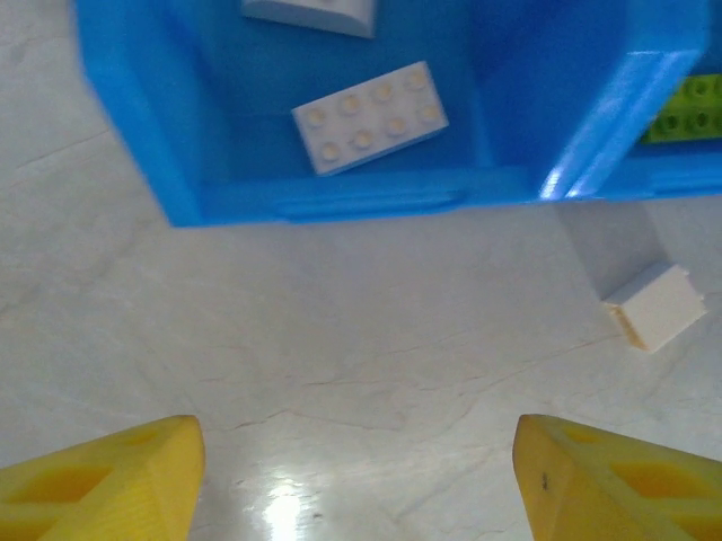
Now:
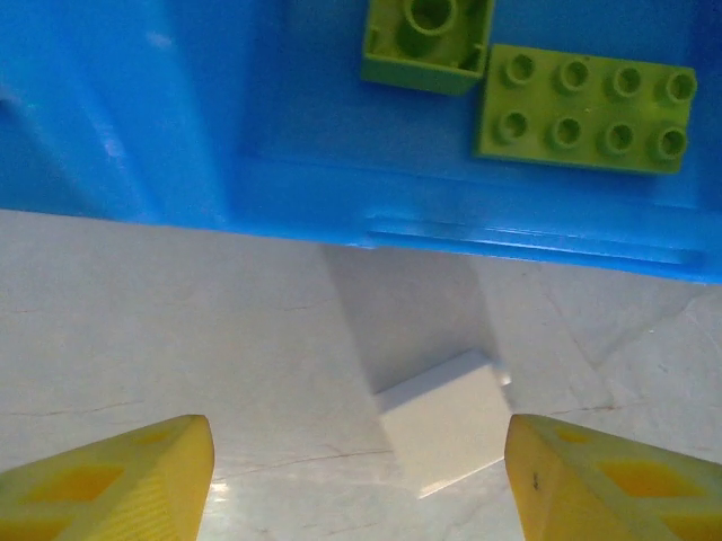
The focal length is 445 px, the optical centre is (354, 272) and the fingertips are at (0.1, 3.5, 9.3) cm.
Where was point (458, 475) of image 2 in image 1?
[664, 340]
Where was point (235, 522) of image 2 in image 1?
[530, 399]
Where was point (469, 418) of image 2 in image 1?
[671, 298]
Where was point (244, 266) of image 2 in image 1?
[515, 234]
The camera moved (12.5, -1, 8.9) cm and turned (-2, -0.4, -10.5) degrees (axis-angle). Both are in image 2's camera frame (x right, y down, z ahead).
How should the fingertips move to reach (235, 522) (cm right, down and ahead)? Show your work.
Same point in image 1: (530, 399)
Lens distortion: small
Without the rotation = (530, 399) rotated by (2, 0.4, 10.5) degrees = (507, 413)
Parallax in x = 507 − 235 = 272 px
Pixels from centre = 507 − 354 = 153 px
Depth = (focal length × move right − pixels from centre × move ahead) / parallax = (445 × 12.5 − 153 × 8.9) / 272 = (5562.5 − 1361.7) / 272 = 4200.8 / 272 = 15.4 cm
Right of the camera ≈ -4.2 cm
Down from the camera ≈ 8.8 cm
Offset = (right, down, depth) − fingertips = (-4.2, 8.8, 15.4) − (0.1, 3.5, 9.3) = (-4.3, 5.3, 6.1) cm
Is that point where the fingertips would close? no
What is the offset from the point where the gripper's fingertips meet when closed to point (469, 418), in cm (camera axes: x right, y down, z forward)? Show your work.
Same point in image 1: (671, 298)
Lens distortion: small
Without the rotation = (671, 298) rotated by (2, 0.4, 10.5) degrees = (666, 340)
Parallax in x = 666 − 469 = 197 px
Pixels from centre = 666 − 354 = 312 px
Depth = (focal length × move right − pixels from centre × move ahead) / parallax = (445 × 12.5 − 312 × 8.9) / 197 = (5562.5 − 2776.8) / 197 = 2785.7 / 197 = 14.1 cm
Right of the camera = (x − centre x) × depth / focal length = (469 − 354) × 14.1 / 445 = 3.6 cm
Down from the camera = (y − centre y) × depth / focal length = (418 − 272) × 14.1 / 445 = 4.6 cm
Offset = (right, down, depth) − fingertips = (3.6, 4.6, 14.1) − (0.1, 3.5, 9.3) = (3.5, 1.1, 4.8) cm
Is that point where the fingertips would close? no
